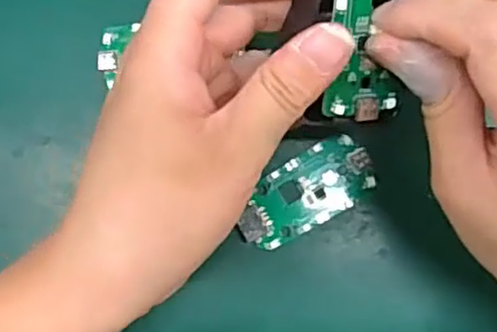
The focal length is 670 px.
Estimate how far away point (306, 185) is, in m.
0.292
